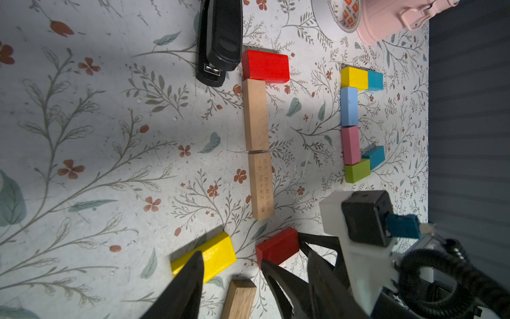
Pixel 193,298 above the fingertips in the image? No
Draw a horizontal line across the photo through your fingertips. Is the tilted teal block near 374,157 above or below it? Above
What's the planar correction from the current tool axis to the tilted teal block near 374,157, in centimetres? Right 23.4 cm, down 6.6 cm
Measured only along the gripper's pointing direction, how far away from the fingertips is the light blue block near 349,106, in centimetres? 24.2 cm
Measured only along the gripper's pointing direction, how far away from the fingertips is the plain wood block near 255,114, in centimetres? 14.0 cm
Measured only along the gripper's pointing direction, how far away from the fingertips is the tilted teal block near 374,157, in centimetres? 25.0 cm
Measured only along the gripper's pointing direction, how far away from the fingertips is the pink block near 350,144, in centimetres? 21.9 cm
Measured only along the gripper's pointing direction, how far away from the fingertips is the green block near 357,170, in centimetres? 21.2 cm
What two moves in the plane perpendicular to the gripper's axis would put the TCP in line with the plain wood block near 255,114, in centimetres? Right 0.1 cm, up 3.8 cm
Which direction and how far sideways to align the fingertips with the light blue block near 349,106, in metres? Right 0.159 m
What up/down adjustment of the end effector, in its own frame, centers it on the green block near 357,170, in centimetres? Down 7.2 cm
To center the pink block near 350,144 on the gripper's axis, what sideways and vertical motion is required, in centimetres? Right 16.4 cm, down 2.9 cm
